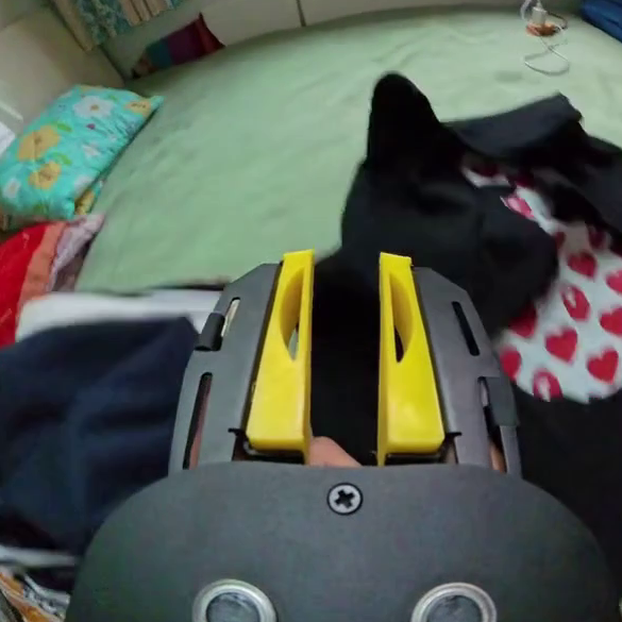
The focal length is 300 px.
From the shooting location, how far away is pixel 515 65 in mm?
398

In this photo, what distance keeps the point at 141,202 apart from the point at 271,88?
378mm

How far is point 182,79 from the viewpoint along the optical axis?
79.6 centimetres

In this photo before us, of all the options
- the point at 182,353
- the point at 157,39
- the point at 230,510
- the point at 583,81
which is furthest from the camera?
the point at 157,39

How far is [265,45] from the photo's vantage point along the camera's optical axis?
75.6 cm

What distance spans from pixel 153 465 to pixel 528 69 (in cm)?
85.3

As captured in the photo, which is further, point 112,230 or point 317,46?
point 317,46

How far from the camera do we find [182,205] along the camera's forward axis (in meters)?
0.430

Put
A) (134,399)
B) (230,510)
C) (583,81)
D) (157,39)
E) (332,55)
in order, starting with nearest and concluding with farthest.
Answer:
(230,510) → (134,399) → (583,81) → (332,55) → (157,39)

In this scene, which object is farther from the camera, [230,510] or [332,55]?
[332,55]

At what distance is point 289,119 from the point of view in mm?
461

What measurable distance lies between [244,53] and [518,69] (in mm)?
853

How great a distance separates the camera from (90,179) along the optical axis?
52.2 centimetres

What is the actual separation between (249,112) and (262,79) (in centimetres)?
18.4

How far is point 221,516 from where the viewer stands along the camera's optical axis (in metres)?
0.050

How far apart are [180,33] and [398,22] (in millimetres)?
825

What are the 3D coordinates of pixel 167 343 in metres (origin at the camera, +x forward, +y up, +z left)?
(0.234, -0.029, 0.119)

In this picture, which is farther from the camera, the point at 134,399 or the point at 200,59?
the point at 200,59

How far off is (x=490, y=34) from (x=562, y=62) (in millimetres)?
241

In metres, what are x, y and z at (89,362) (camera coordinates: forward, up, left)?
(0.211, -0.047, 0.183)

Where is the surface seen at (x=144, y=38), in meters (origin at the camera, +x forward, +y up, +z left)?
(0.765, 1.032, 0.719)

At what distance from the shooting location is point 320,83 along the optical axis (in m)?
0.509

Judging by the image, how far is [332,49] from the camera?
0.605 m
